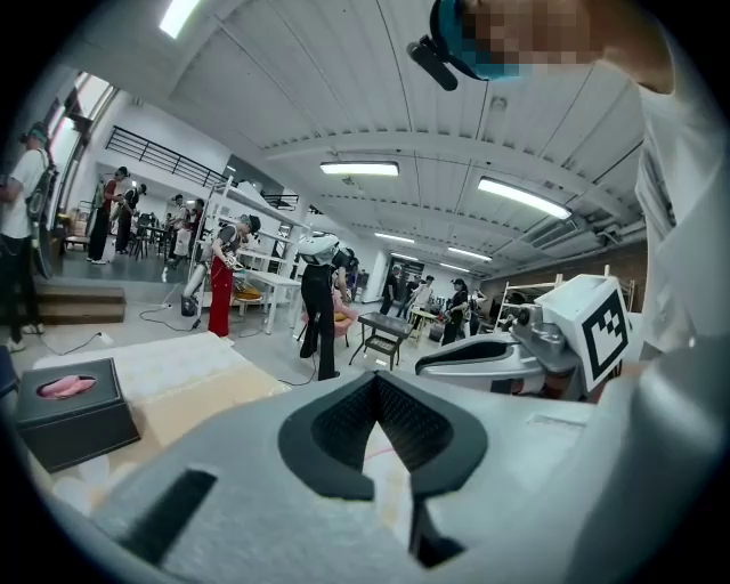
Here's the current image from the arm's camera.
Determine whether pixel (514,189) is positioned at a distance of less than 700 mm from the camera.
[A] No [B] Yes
[A] No
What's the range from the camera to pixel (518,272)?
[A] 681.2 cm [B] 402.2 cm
[B] 402.2 cm
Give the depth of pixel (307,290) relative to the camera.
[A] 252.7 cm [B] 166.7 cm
[B] 166.7 cm
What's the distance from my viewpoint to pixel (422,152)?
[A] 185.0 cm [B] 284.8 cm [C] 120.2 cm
[A] 185.0 cm
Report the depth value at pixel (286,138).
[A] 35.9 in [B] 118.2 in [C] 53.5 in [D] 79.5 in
[D] 79.5 in
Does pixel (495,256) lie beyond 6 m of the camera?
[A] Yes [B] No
[B] No
